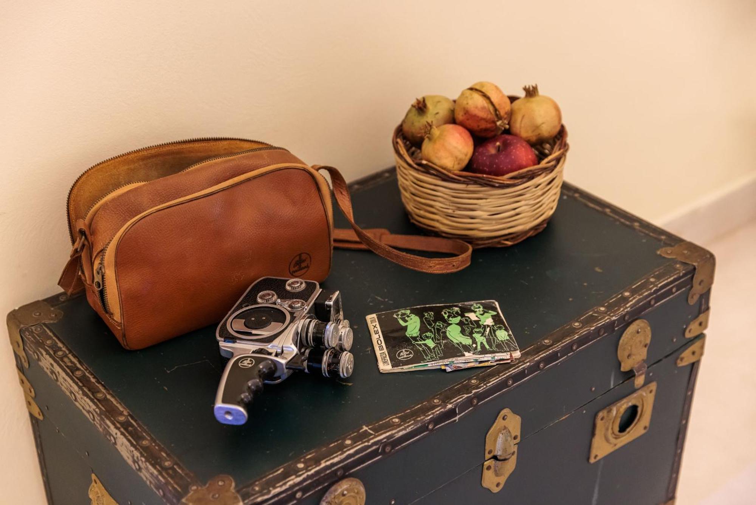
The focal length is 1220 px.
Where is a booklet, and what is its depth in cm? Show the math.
Position in the image: (442, 336)
Endpoints: (372, 339), (512, 335)
Span in pixels = √((512 − 372)² + (339 − 335)²) = 140 px
True span ≈ 14.1 cm
Depth = focal length × true span ÷ span in pixels = 1220 × 14.1 ÷ 140 = 122.9 cm
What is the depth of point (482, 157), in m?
1.334
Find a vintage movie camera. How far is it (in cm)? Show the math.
Position in the image: (279, 340)
Endpoints: (215, 396), (339, 295)
Span in pixels = √((339 − 215)² + (396 − 295)²) = 160 px
True span ≈ 15.4 cm
Depth = focal length × true span ÷ span in pixels = 1220 × 15.4 ÷ 160 = 117.4 cm
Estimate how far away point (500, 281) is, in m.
1.331
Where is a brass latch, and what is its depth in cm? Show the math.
Position in the image: (501, 451)
Endpoints: (491, 491), (509, 410)
Span in pixels = √((509 − 491)² + (491 − 410)²) = 83 px
True span ≈ 8.6 cm
Depth = focal length × true span ÷ span in pixels = 1220 × 8.6 ÷ 83 = 126.4 cm
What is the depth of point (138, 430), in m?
1.135
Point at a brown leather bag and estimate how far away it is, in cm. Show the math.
Position in the image: (209, 232)
Endpoints: (73, 244), (466, 244)
Span in pixels = 466 − 73 = 393 px
True span ≈ 39.5 cm
Depth = focal length × true span ÷ span in pixels = 1220 × 39.5 ÷ 393 = 122.6 cm
